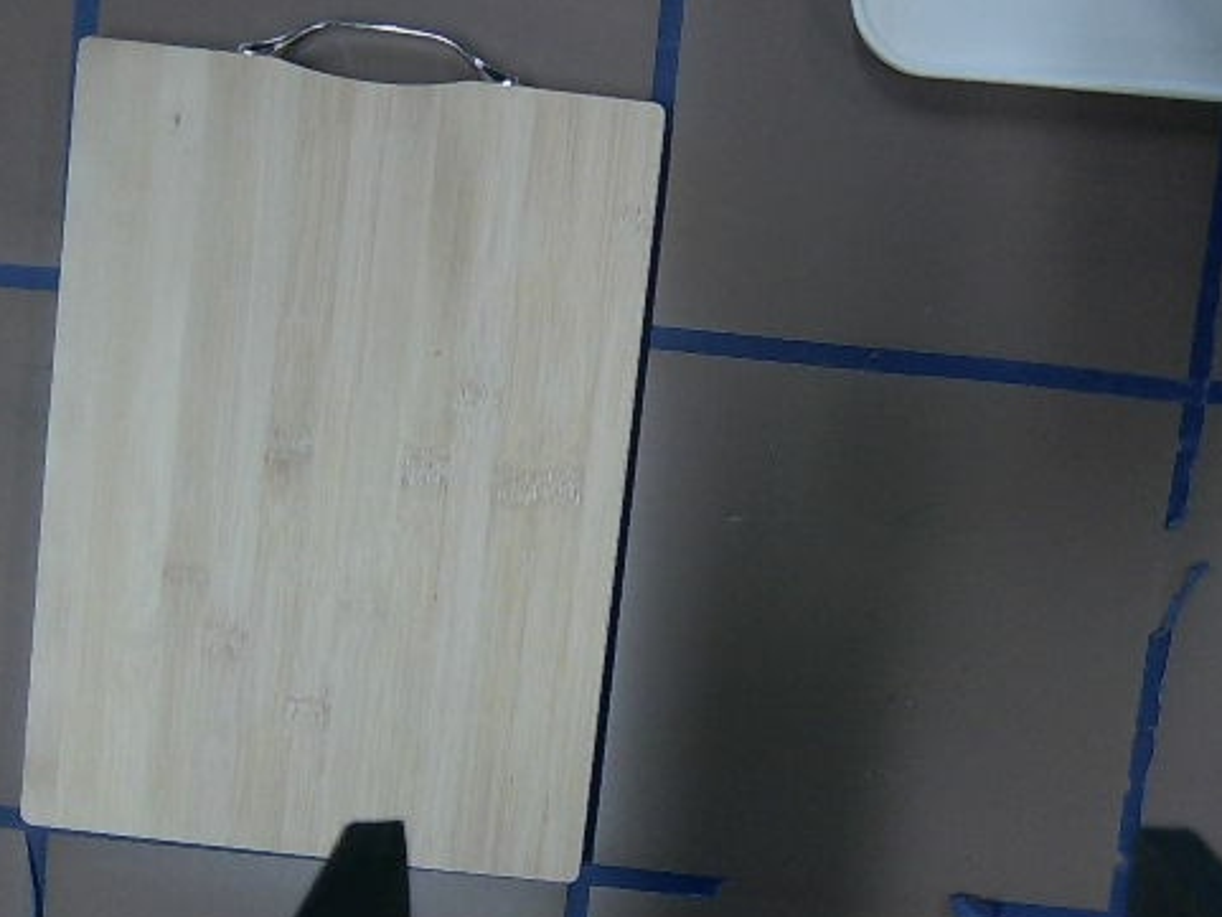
Does the board at <349, 440> have a width larger than 60 centimetres?
[A] No
[B] Yes
-> [A]
Compute the depth of the tray at <1098, 8> in camera coordinates.
[A] 26.1 centimetres
[B] 48.8 centimetres
-> [B]
Camera-to-board at <349, 440> range?
[A] 50.3 centimetres
[B] 25.5 centimetres
-> [A]
